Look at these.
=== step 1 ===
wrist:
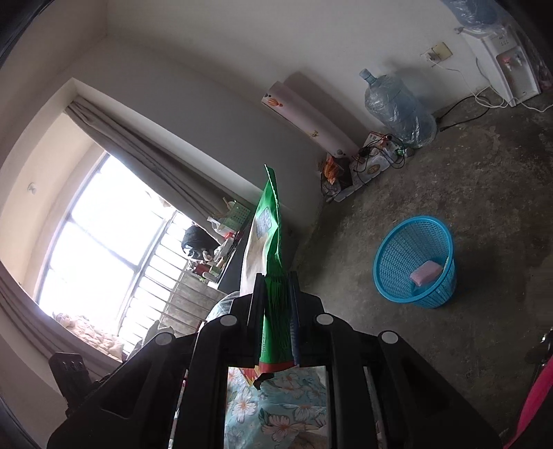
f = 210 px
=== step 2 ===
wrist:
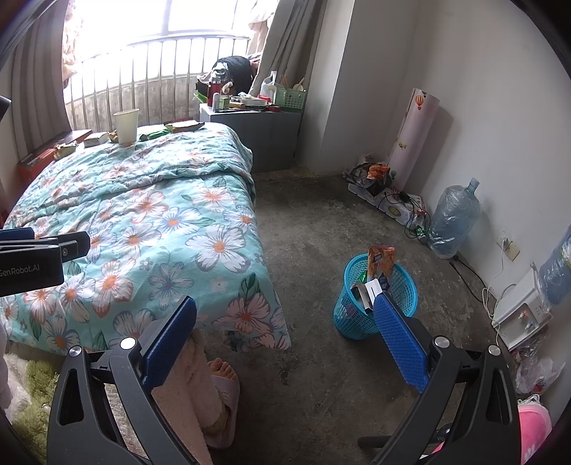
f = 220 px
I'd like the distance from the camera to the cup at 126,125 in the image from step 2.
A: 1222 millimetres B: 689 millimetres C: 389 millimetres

C: 389 millimetres

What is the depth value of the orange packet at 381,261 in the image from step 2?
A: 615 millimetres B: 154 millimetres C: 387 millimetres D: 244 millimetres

A: 615 millimetres

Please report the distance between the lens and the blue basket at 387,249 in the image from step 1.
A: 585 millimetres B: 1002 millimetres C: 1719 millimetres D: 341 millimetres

A: 585 millimetres

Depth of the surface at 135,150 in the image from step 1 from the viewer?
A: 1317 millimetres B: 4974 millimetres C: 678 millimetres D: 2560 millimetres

A: 1317 millimetres

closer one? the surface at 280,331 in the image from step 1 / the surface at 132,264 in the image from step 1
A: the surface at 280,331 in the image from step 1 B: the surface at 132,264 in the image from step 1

A: the surface at 280,331 in the image from step 1

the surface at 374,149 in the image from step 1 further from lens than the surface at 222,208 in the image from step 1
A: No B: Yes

A: No

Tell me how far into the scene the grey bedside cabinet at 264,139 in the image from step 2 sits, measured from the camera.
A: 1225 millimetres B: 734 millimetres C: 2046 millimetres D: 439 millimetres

A: 1225 millimetres

